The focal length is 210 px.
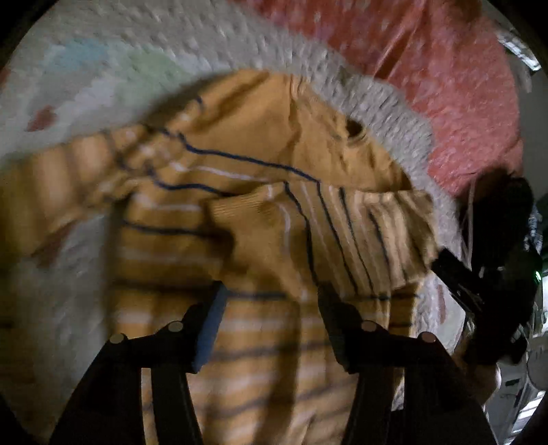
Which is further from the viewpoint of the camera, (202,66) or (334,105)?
(334,105)

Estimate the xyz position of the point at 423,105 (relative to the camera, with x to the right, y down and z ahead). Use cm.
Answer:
(31.5, -25.9, 29.6)

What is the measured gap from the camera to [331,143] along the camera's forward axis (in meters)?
0.230

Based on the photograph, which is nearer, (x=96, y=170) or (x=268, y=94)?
(x=96, y=170)

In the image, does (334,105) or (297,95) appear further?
(334,105)

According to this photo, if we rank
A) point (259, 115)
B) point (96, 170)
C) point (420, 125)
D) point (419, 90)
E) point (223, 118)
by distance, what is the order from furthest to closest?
point (420, 125), point (419, 90), point (259, 115), point (223, 118), point (96, 170)

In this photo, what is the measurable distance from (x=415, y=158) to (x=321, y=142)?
1.040 ft

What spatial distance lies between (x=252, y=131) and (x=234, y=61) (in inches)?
4.80

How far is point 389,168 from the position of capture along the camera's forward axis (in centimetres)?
30.8

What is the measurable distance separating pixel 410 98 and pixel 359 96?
12.2 centimetres

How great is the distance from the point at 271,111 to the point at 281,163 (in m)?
0.084

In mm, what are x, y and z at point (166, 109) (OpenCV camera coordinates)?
(-117, -133, 182)

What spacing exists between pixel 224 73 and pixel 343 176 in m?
0.202

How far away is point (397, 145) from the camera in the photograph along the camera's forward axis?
1.175ft

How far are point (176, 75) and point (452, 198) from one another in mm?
910

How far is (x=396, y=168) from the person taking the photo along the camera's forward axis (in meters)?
0.310

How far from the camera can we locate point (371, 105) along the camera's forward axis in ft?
0.988

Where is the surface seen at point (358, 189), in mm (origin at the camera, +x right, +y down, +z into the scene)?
(116, -56, 265)

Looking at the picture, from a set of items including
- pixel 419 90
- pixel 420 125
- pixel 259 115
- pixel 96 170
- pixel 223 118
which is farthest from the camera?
pixel 420 125

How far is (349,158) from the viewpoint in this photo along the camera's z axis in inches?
10.32

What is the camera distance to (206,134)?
0.541 feet

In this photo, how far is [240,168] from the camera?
0.571 feet

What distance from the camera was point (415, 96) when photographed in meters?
0.280
